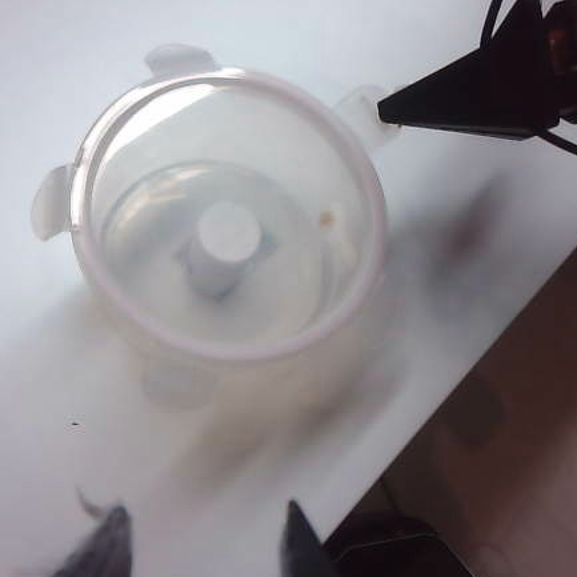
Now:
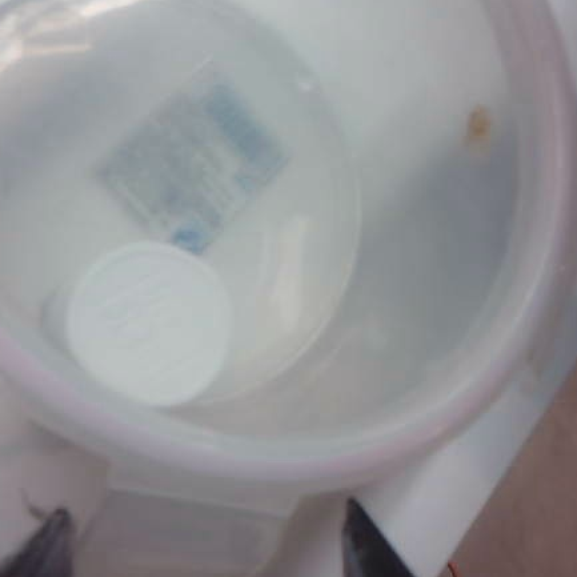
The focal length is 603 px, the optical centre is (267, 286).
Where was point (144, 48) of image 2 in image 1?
[204, 194]
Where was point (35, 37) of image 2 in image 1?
[155, 193]
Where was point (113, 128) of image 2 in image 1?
[188, 232]
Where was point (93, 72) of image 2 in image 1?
[179, 207]
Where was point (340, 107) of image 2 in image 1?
[315, 213]
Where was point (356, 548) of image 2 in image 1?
on the gripper
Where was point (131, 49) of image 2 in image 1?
[198, 195]
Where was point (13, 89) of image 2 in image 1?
[143, 218]
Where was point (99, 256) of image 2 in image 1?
[179, 292]
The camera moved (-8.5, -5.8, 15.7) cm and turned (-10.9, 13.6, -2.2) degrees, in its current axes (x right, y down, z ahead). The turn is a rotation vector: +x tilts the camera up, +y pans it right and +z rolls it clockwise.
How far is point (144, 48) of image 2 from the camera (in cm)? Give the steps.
Match in image 1: (204, 194)
Lens distortion: small
Corrected for the turn = (204, 194) rotated by (10.9, -13.6, 2.2) degrees = (51, 56)
Shift in x = 51 − 144 = -93 px
Pixels from centre = 51 − 267 = -216 px
Depth = (focal length × move right − pixels from centre × move ahead) ÷ shift = (603 × (-8.5) − (-216) × 15.7) ÷ (-93) = (-5125.5 − (-3391.2)) ÷ (-93) = -1734.3 ÷ (-93) = 18.6 cm
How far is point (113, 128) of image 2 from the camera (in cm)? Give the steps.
Match in image 1: (188, 232)
Lens distortion: small
Corrected for the turn = (188, 232) rotated by (10.9, -13.6, 2.2) degrees = (33, 99)
Shift in x = 33 − 113 = -80 px
Pixels from centre = 33 − 267 = -234 px
Depth = (focal length × move right − pixels from centre × move ahead) ÷ shift = (603 × (-8.5) − (-234) × 15.7) ÷ (-80) = (-5125.5 − (-3673.8)) ÷ (-80) = -1451.7 ÷ (-80) = 18.1 cm
